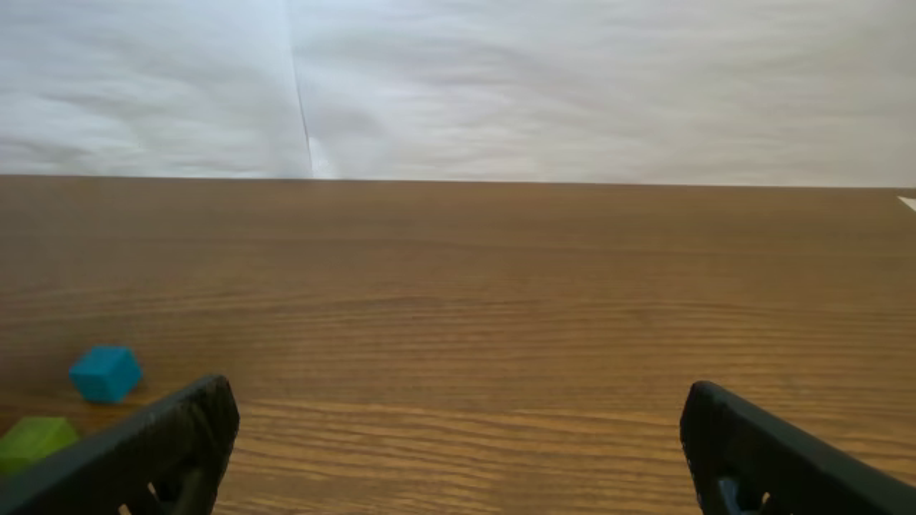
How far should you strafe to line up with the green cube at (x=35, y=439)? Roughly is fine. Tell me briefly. Approximately 238 millimeters left.
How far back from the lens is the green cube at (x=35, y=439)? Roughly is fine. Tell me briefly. Somewhere near 261 millimeters.
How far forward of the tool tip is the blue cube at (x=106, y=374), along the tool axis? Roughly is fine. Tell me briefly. Approximately 161 millimeters.
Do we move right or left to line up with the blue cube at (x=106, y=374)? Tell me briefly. Easy: left.
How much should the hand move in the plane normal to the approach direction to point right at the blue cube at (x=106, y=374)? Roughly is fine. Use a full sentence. It's 237 millimeters left and 139 millimeters down in the gripper's frame.
